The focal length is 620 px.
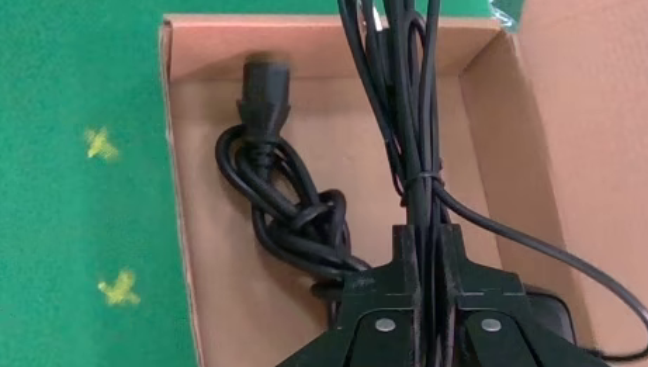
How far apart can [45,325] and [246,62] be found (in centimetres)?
15.4

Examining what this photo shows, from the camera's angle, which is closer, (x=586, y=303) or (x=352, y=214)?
(x=586, y=303)

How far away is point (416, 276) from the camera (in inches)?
5.23

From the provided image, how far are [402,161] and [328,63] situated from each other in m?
0.194

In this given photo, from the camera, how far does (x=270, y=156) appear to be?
1.024ft

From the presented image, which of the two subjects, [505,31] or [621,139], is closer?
[621,139]

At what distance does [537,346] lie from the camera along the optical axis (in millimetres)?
104

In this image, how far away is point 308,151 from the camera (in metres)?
0.339

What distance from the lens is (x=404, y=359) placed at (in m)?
0.102

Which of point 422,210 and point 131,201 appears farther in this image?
point 131,201

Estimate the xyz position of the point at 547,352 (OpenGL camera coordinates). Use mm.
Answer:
(39, -30, -102)

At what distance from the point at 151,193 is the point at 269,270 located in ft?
0.225

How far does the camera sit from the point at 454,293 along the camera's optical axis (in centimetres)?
12.4

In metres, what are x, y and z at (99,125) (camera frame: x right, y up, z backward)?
(-0.108, 0.027, -0.315)

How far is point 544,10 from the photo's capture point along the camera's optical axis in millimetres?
314

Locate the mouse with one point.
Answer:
(544, 312)

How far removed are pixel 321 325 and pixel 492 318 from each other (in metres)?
0.207

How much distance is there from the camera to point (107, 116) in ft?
1.044
